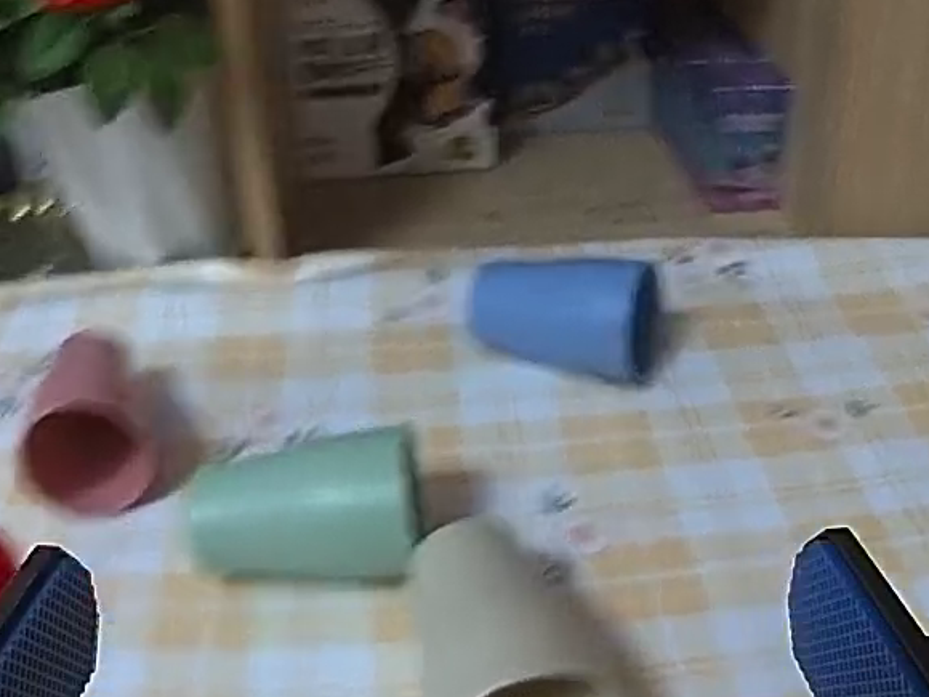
Turned a quarter turn counterclockwise, would the beige cup at (516, 643) sit above the teal cup at (330, 507) in the picture? yes
Seen from the reverse side of a transparent slide of this photo, which side of the beige cup at (516, 643) is the teal cup at (330, 507) on: right or left? right
Scrolling through this picture from its upper end, which of the beige cup at (516, 643) or the teal cup at (330, 507) do you come across first? the teal cup
